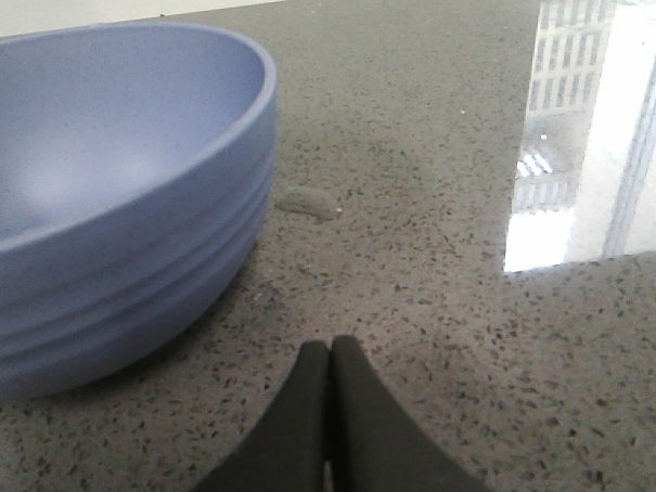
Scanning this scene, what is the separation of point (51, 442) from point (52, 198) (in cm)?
10.9

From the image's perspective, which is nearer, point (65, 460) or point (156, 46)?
point (65, 460)

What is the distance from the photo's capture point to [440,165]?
243mm

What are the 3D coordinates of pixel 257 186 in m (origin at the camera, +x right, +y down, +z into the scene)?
(-0.019, -0.016, 0.142)

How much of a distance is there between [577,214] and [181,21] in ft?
1.33

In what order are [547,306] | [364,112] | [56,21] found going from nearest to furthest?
[547,306] < [364,112] < [56,21]

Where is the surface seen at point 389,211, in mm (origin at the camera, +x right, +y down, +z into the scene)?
(25, -14, 218)

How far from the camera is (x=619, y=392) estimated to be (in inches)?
5.64

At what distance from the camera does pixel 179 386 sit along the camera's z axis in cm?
15.9

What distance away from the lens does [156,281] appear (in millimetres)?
121

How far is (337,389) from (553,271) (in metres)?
0.12

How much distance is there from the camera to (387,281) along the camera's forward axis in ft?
0.61

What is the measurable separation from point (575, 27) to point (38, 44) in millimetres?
338

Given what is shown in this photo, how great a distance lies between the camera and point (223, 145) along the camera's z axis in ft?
0.38

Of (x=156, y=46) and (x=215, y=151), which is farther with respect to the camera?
(x=156, y=46)

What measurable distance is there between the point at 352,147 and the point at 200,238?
15.3cm

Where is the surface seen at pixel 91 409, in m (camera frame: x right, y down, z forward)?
(-0.068, 0.047, 0.155)

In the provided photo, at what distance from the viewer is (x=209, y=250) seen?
132mm

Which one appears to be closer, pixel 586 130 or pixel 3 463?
pixel 3 463

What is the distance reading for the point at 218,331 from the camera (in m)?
0.17

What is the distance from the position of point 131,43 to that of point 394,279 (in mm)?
135

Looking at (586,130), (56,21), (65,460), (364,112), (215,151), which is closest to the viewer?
(215,151)

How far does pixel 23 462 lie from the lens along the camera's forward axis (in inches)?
5.68
